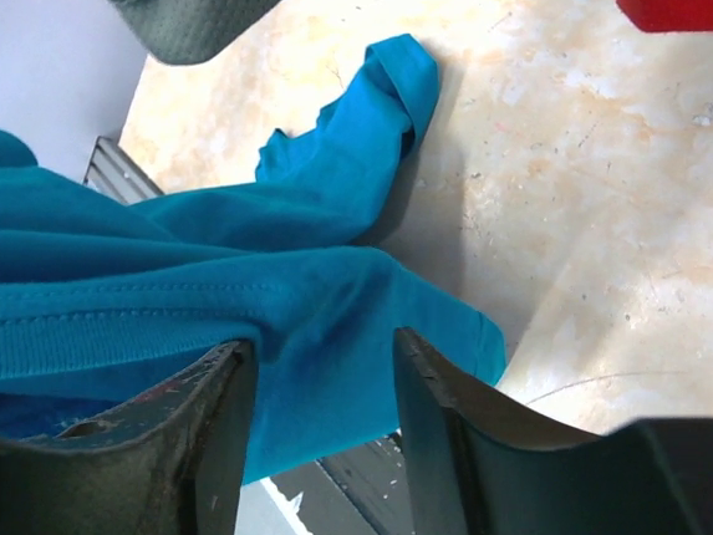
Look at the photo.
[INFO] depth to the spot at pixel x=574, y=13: 31 cm
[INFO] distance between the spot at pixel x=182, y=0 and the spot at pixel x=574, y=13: 32 cm
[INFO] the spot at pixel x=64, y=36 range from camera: 65 cm
